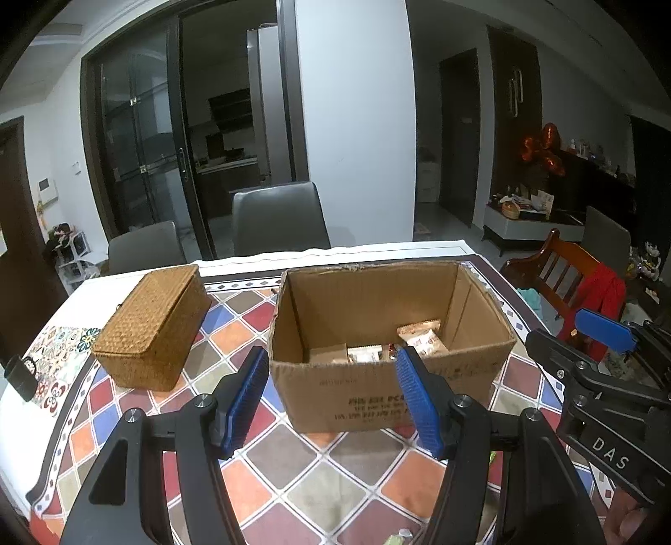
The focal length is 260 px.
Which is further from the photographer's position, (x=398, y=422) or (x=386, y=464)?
(x=398, y=422)

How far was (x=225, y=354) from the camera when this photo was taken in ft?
1.32

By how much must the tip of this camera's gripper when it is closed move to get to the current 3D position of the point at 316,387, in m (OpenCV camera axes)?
(-0.014, 0.055, 0.084)

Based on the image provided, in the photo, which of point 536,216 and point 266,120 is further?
point 536,216

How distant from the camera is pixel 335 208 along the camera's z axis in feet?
4.62

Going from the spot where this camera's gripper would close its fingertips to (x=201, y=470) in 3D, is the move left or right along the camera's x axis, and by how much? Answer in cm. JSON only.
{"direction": "left", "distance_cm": 3.4}

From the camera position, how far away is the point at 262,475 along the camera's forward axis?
0.24 meters

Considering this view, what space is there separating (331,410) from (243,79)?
3716mm

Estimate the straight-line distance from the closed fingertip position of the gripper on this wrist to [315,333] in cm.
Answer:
24.9

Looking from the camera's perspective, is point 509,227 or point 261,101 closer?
point 261,101

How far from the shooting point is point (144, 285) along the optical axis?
44.0 cm

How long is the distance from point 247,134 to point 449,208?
2.96 metres

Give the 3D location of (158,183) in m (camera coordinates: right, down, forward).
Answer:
(-1.154, -0.676, 1.332)

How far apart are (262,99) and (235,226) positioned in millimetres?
881

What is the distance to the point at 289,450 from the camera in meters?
0.27

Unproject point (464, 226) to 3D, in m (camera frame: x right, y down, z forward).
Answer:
(1.523, -0.676, 2.652)

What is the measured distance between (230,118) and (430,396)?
3818 millimetres

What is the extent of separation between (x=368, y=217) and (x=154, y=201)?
4.709 feet

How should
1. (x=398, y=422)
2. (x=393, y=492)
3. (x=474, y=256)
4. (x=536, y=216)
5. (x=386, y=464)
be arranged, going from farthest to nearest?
(x=536, y=216)
(x=474, y=256)
(x=398, y=422)
(x=386, y=464)
(x=393, y=492)

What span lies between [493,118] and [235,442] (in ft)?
9.04

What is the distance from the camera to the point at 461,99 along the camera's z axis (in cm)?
218.6

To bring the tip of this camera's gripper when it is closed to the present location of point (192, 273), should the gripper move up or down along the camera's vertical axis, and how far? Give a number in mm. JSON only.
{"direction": "up", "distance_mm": 58}

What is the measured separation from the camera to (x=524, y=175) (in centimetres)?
190.2

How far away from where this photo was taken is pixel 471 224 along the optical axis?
2.59 metres

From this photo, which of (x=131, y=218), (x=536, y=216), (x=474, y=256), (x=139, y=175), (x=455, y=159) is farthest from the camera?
(x=455, y=159)

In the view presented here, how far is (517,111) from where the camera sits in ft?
4.94

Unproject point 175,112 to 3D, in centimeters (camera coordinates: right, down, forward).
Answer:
(-92.7, -102.0, 106.1)
